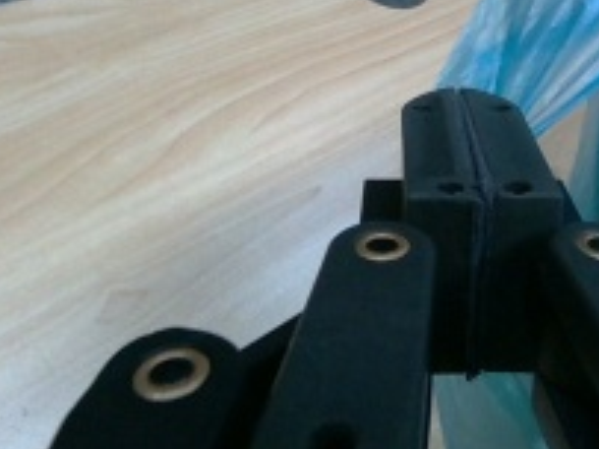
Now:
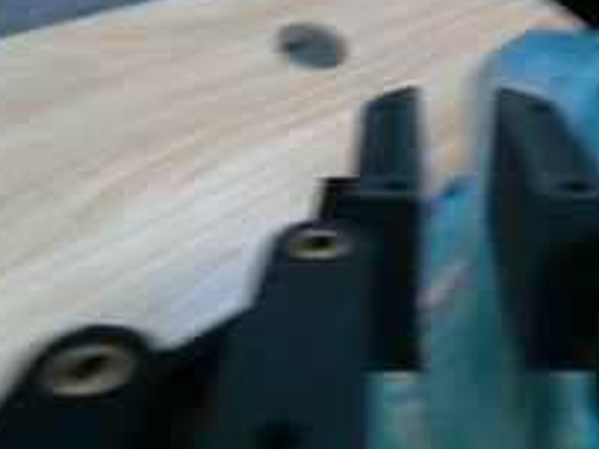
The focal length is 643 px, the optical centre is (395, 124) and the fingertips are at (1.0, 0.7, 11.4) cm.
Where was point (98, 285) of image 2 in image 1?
[188, 217]
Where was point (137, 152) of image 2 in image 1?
[221, 90]
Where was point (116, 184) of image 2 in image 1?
[202, 121]
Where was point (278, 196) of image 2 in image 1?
[359, 136]
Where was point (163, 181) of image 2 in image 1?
[248, 119]
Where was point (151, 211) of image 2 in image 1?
[236, 147]
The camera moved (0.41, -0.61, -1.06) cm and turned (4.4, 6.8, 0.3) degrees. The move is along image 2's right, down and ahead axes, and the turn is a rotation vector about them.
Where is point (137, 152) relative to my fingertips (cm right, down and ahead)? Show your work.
In image 1: (221, 90)
Lens distortion: small, but there's too little parallax to triangulate reliably
Depth by eye ≈ 34.0 cm
Right of the camera = (x - centre x) × depth / focal length = (137 - 395) × 34.0 / 643 = -13.6 cm
Down from the camera = (y - centre y) × depth / focal length = (152 - 124) × 34.0 / 643 = 1.5 cm
Offset = (right, down, depth) - fingertips = (-13.6, 1.5, 34.0) - (1.0, 0.7, 11.4) = (-14.6, 0.8, 22.6) cm
Would the fingertips close on that exact spot? no
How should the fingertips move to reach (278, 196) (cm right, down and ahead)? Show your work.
In image 1: (359, 136)
Lens distortion: small
Without the rotation = (359, 136) rotated by (-4.4, -6.8, -0.3) degrees = (281, 187)
Shift in y = 187 - 196 = -9 px, too small to triangulate
Depth by eye ≈ 34.8 cm
Right of the camera = (x - centre x) × depth / focal length = (278 - 395) × 34.8 / 643 = -6.3 cm
Down from the camera = (y - centre y) × depth / focal length = (196 - 124) × 34.8 / 643 = 3.9 cm
Offset = (right, down, depth) - fingertips = (-6.3, 3.9, 34.8) - (1.0, 0.7, 11.4) = (-7.3, 3.2, 23.4) cm
Would the fingertips close on that exact spot? no
